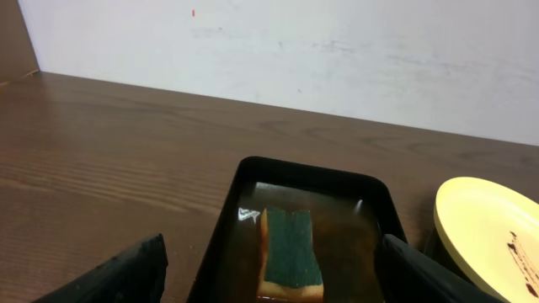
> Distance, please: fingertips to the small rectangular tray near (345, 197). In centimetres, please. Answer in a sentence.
The gap between the jaw tips and the small rectangular tray is about 28.8 centimeters.
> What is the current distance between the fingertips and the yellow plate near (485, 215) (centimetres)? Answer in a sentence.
The gap between the jaw tips and the yellow plate is about 36.6 centimeters.
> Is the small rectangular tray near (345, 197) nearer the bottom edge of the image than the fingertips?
No.
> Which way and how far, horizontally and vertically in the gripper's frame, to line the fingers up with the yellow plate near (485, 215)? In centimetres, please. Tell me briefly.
Move the gripper 26.9 centimeters right and 14.8 centimeters down.
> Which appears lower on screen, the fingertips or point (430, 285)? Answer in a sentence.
Point (430, 285) is lower in the image.
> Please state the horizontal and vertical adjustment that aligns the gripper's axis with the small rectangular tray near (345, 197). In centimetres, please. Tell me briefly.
Go 9.9 centimeters right and 14.3 centimeters down.
